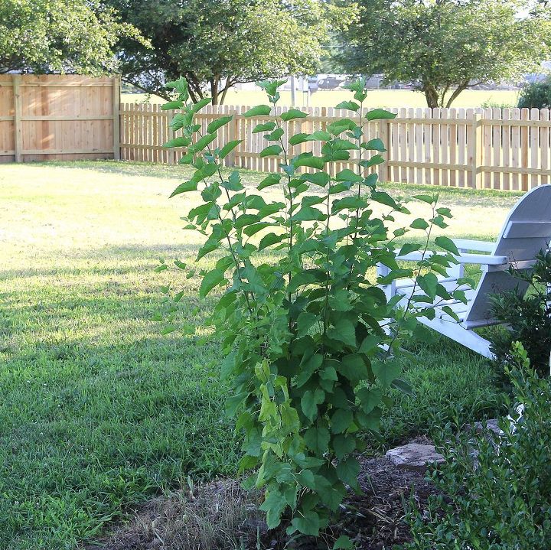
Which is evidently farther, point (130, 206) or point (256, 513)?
point (130, 206)

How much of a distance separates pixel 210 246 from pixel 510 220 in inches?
94.7

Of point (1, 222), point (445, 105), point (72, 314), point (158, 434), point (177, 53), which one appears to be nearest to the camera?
point (158, 434)

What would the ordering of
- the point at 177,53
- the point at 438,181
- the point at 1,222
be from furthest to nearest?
the point at 177,53, the point at 438,181, the point at 1,222

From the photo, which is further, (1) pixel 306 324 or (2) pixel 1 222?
(2) pixel 1 222

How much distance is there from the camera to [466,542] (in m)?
1.99

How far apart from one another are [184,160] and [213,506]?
4.26 feet

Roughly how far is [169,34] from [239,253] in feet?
69.0

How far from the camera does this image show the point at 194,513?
9.54 ft

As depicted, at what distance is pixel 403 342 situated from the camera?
5.14 metres

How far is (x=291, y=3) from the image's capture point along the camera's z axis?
22891mm

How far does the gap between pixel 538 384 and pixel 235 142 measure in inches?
45.8

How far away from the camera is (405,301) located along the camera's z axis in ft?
16.2

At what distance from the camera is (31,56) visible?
18.6m

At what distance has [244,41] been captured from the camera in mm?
21250

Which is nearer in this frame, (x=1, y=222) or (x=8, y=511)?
(x=8, y=511)

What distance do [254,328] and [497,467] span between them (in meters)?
0.83

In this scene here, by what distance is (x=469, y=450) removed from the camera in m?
2.53

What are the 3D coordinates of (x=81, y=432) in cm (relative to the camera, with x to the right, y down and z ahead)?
(-93, 76, 381)

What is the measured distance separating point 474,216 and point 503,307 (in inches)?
268

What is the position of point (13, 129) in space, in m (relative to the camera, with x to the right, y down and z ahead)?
(-6.67, -3.70, 20.17)

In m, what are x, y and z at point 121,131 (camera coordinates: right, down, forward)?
(-4.18, -3.88, 21.52)

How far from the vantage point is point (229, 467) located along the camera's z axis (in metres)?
3.40
